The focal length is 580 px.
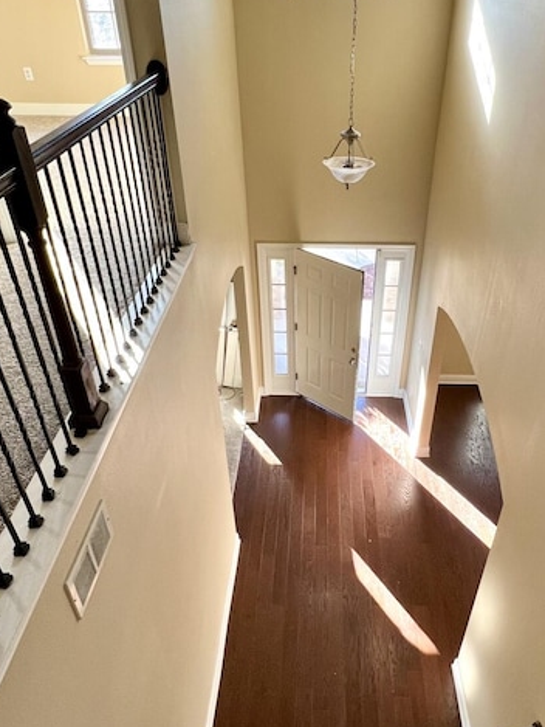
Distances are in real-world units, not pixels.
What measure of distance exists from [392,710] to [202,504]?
6.30 feet

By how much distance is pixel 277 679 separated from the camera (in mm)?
4051

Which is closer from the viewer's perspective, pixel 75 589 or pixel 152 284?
pixel 75 589

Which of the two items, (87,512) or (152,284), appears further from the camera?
(152,284)

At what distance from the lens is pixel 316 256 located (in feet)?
19.0

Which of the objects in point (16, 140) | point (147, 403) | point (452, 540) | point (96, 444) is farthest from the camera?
point (452, 540)

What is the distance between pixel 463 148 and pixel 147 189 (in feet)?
8.15

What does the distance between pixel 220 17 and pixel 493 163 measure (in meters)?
2.29

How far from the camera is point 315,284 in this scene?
5995 mm

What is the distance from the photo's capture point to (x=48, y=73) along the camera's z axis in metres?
6.06

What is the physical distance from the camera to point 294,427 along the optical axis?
6311mm

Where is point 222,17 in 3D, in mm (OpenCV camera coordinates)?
(-347, -2518, 4306)

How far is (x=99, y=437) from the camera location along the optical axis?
6.62ft

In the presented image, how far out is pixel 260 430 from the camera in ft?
20.7

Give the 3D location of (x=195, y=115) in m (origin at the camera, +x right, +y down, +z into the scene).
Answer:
(-0.44, -1.46, 3.50)

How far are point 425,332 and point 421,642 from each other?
2.83 meters

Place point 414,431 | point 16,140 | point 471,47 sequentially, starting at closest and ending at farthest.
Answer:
point 16,140 < point 471,47 < point 414,431

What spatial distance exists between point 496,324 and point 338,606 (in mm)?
2536

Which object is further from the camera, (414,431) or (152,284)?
(414,431)

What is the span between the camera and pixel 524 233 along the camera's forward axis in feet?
9.27

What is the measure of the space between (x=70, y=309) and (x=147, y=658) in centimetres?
155

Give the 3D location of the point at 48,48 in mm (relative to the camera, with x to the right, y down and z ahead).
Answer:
(-2166, -3089, 5959)

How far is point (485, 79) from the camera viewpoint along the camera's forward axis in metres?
3.61
